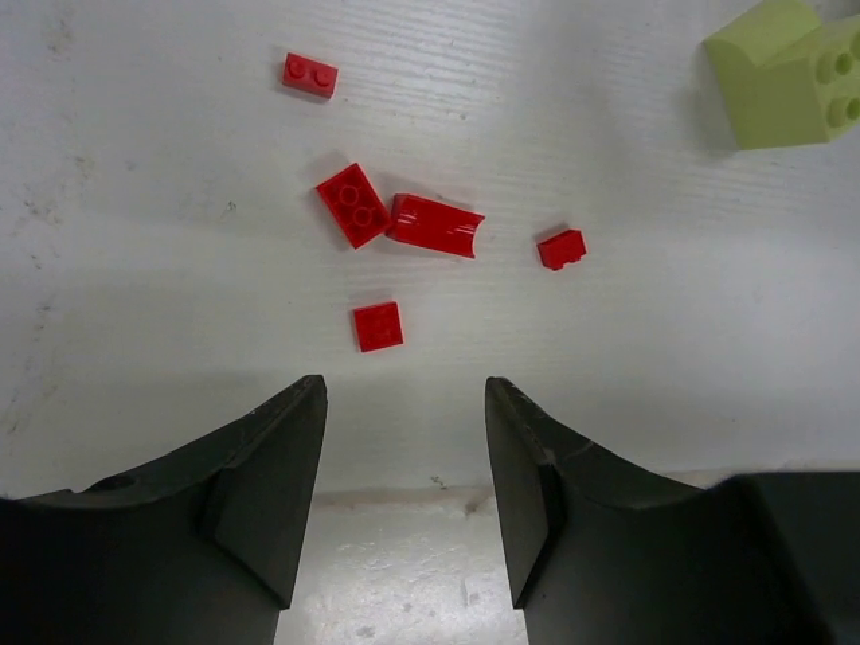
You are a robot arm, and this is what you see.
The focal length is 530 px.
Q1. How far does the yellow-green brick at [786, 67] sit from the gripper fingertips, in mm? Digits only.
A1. 169

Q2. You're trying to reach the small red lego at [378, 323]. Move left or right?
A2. left

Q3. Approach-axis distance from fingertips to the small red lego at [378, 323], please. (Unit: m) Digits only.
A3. 0.041

